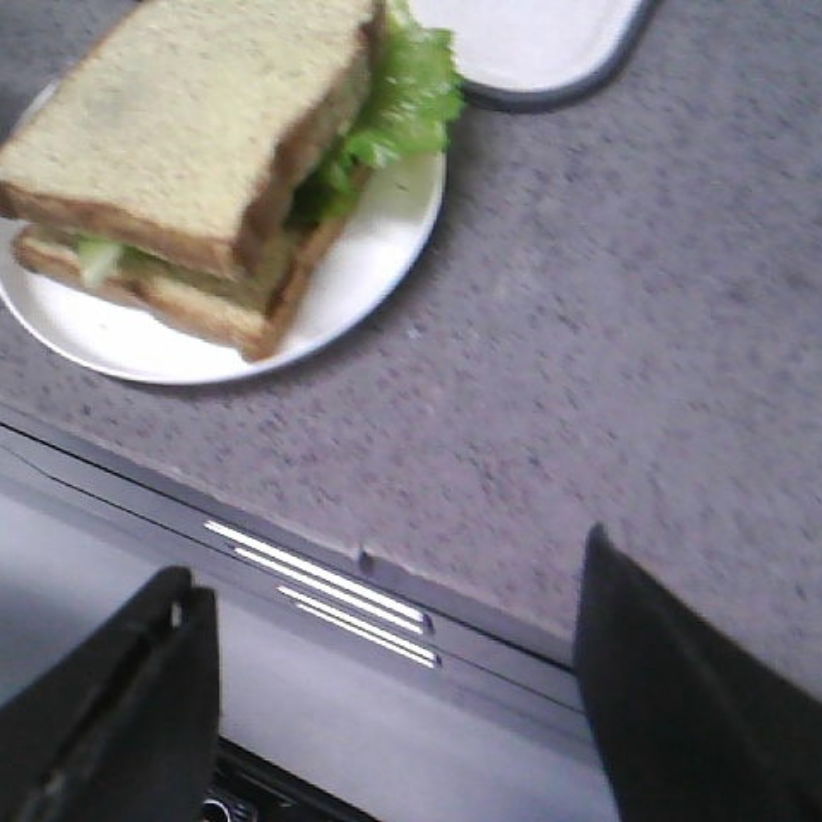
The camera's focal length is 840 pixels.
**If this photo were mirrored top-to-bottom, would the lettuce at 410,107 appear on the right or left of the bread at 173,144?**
right

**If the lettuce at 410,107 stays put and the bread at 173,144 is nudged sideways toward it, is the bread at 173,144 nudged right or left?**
right

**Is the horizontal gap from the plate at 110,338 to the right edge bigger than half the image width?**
yes

